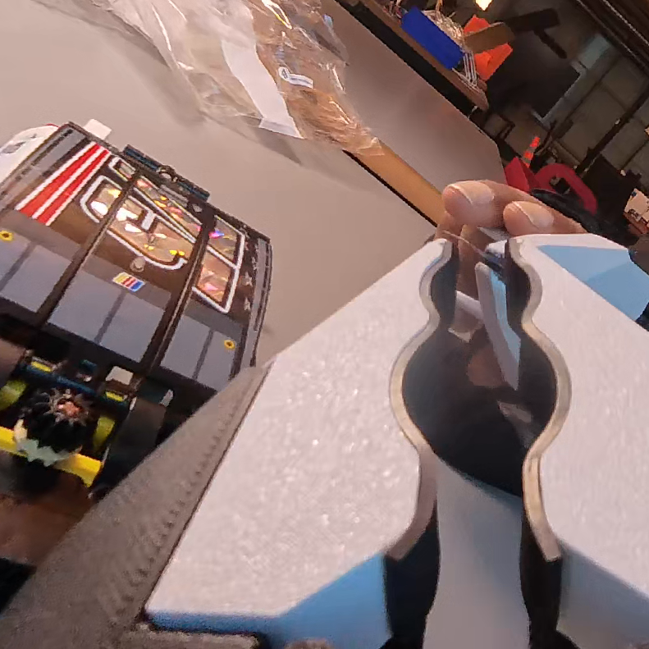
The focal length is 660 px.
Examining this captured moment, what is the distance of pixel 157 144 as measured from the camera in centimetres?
44.0

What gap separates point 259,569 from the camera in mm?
73

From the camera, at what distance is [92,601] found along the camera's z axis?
7.3 centimetres

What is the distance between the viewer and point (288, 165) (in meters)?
0.57

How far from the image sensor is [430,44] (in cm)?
270.1

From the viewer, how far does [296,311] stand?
0.38 metres
